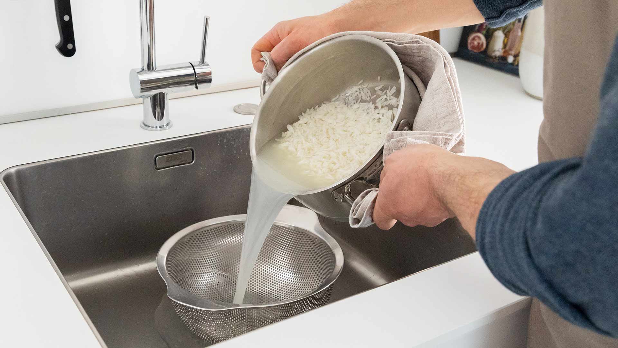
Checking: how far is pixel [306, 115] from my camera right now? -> The depth is 40.7 inches.
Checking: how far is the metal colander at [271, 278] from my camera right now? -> The depth is 43.9 inches.
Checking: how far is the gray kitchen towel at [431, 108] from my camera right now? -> The depth is 34.5 inches.
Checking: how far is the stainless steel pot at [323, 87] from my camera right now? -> The depth is 40.7 inches.
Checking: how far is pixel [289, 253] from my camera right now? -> The depth is 44.6 inches.
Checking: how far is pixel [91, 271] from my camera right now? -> The depth is 44.9 inches.
